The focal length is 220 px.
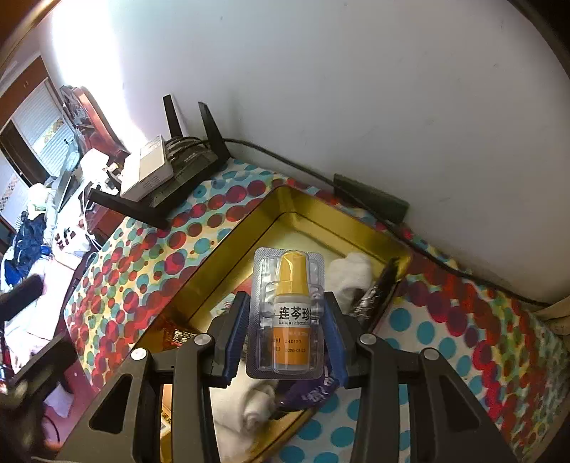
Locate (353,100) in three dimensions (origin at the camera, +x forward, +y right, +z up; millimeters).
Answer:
(165, 64, 131)

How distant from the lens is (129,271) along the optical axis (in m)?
0.27

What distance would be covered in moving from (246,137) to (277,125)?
0.233 ft

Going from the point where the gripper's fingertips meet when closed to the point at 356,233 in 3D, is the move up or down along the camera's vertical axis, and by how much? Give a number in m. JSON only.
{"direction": "up", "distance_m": 0.045}

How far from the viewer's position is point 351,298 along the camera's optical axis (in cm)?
16.4

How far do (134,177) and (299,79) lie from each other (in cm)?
27.0

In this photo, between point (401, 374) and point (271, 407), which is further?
point (271, 407)

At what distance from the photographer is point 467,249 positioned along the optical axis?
19.2cm

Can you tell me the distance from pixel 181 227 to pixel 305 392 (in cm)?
26.0

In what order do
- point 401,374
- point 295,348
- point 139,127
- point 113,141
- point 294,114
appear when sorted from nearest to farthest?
point 401,374 → point 295,348 → point 294,114 → point 139,127 → point 113,141

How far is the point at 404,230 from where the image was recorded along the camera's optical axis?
239 millimetres

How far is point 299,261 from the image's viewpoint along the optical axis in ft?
0.38

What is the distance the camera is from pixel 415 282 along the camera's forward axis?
203mm

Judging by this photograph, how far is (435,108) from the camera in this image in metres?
0.12

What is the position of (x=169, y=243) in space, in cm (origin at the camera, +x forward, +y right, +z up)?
(27.8, -16.2, -0.2)

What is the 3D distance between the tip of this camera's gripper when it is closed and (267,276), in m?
0.02

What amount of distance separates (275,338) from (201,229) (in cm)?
22.2

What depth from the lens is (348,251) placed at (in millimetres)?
229

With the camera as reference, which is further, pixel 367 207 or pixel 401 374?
pixel 367 207

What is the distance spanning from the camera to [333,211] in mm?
213

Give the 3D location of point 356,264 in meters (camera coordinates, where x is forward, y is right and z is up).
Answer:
(0.176, 0.061, -0.019)

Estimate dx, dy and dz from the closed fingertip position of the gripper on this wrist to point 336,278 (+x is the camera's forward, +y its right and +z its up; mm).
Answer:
(46, 42, 6)

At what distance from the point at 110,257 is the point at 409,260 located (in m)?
0.42

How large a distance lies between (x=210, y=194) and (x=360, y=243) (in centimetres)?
22.0

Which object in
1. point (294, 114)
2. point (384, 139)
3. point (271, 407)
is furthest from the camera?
point (294, 114)

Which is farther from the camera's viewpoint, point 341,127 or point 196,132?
point 196,132

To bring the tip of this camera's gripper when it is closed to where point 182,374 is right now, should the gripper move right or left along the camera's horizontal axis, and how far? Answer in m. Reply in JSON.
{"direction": "left", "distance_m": 0.035}
